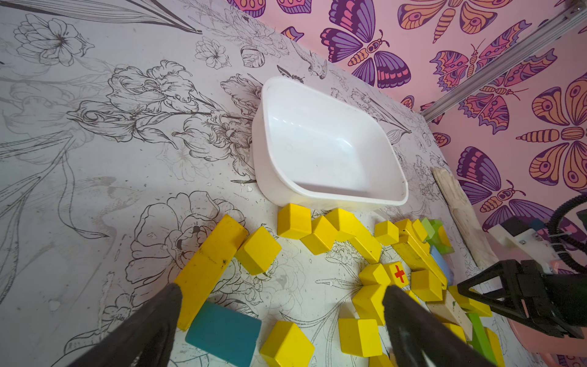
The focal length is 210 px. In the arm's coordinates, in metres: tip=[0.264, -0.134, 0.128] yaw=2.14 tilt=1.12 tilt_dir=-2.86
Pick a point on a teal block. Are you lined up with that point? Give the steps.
Teal block: at (222, 333)
Going straight down, the gripper lands at: (220, 308)
Error right in the picture ~ 0.003 m
Error up in the picture ~ -0.016 m
Picture right, in the arm's axes = (cos(yaw), sin(yaw)) = (cos(2.14), sin(2.14)) = (-0.539, 0.842)
Picture up, in the arm's axes = (-sin(yaw), cos(yaw)) = (-0.842, -0.539)
Move = error right * picture right + error up * picture up = 0.003 * (-0.539, 0.842) + (-0.016) * (-0.842, -0.539) = (0.012, 0.011) m
Target = tip + move = (0.264, -0.134) + (0.012, 0.011) = (0.276, -0.123) m
Length of the move = sqrt(0.012**2 + 0.011**2) = 0.016 m
Lined up (within 0.02 m)? 0.016 < 0.02, so yes
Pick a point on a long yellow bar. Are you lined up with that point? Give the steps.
Long yellow bar: at (209, 264)
Going straight down, the gripper lands at: (220, 308)
Error right in the picture ~ -0.014 m
Error up in the picture ~ 0.032 m
Picture right, in the arm's axes = (cos(yaw), sin(yaw)) = (cos(2.14), sin(2.14)) = (-0.539, 0.842)
Picture up, in the arm's axes = (-sin(yaw), cos(yaw)) = (-0.842, -0.539)
Move = error right * picture right + error up * picture up = -0.014 * (-0.539, 0.842) + 0.032 * (-0.842, -0.539) = (-0.019, -0.029) m
Target = tip + move = (0.264, -0.134) + (-0.019, -0.029) = (0.245, -0.163) m
Length of the move = sqrt((-0.019)**2 + (-0.029)**2) = 0.035 m
Lined up (within 0.02 m)? 0.035 >= 0.02, so no
